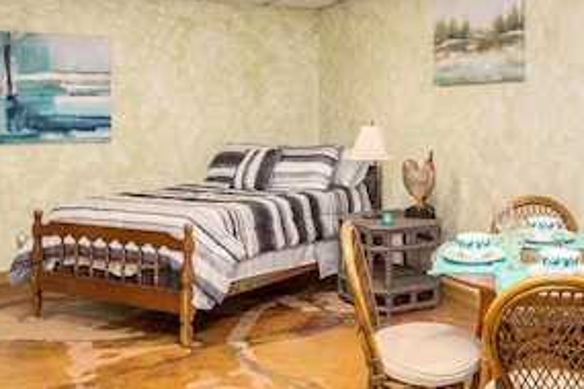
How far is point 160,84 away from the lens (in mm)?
6261

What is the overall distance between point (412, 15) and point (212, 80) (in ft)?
7.26

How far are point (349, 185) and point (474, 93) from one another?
4.69 ft

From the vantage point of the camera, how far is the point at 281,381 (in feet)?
11.7

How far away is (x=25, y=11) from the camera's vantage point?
578cm

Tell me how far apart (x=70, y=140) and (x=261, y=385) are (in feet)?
11.0

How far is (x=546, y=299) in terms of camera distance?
5.83 feet

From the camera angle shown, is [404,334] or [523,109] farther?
[523,109]

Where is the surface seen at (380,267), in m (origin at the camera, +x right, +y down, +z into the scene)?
(0.65, 0.52, 4.83)

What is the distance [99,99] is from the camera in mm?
6061

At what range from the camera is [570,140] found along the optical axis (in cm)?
362

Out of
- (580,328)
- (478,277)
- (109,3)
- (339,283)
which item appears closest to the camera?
(580,328)

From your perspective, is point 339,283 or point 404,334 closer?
point 404,334

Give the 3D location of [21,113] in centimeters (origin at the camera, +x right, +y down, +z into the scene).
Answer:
(-219, -70, 586)

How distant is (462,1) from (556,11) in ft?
3.02

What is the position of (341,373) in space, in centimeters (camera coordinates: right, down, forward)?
(28, 92, 359)

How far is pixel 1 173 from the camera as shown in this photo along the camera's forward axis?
19.3 feet

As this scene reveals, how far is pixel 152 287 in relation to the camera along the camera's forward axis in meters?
4.36

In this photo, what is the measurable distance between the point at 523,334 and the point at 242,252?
2.77 meters

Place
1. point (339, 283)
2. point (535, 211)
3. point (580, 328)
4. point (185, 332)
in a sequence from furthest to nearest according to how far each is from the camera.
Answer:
point (339, 283) → point (185, 332) → point (535, 211) → point (580, 328)

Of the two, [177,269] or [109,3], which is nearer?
[177,269]

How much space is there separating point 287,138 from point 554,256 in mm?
4707

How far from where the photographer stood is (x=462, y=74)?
4.50 meters
